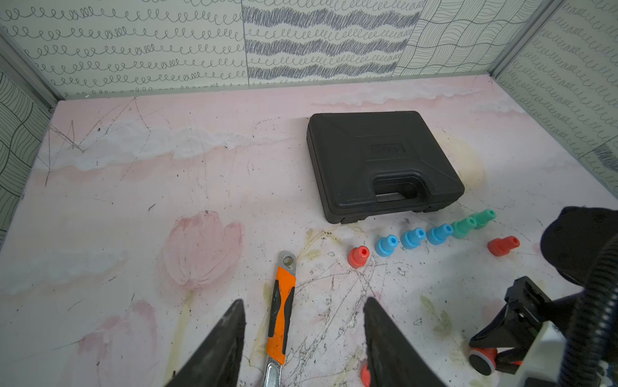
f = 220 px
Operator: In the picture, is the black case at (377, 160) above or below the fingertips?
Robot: above
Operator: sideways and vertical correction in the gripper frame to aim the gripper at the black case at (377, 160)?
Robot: right by 4.7 inches, then down by 1.4 inches
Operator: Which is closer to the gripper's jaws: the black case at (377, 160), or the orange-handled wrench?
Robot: the orange-handled wrench
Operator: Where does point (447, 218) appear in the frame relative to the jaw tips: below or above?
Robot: above
